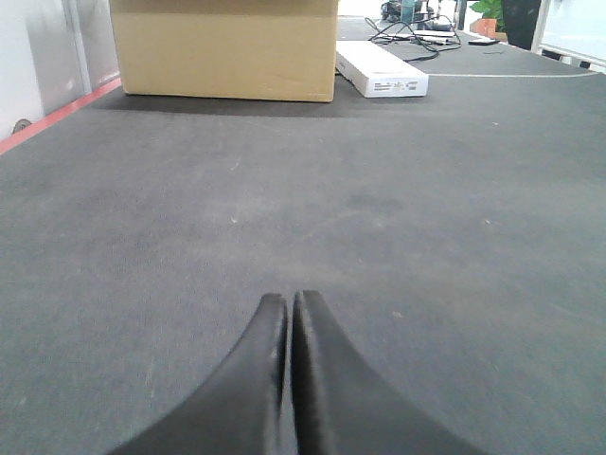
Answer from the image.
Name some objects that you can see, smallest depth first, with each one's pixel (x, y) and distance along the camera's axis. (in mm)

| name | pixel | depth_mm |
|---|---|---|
| brown cardboard box | [263, 49] | 971 |
| white box | [374, 71] | 1095 |
| black cable | [380, 37] | 2081 |

